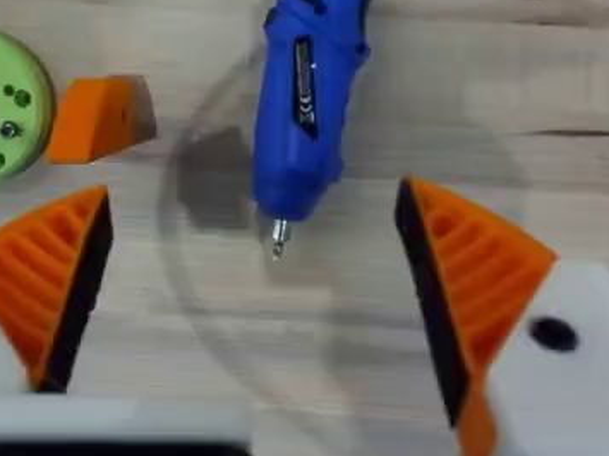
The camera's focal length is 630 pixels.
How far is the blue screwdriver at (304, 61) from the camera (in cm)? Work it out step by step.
Actual size ≈ 4.8 cm
Edge pixels: (266, 58), (359, 67)
Size in the image = √((359 - 266)² + (67 - 58)²) = 93 px
Depth = focal length × actual size / size in the image = 630 × 4.8 / 93 = 32.5 cm
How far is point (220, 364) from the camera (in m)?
0.38
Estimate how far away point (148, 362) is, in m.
0.39
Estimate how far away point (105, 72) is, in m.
0.37
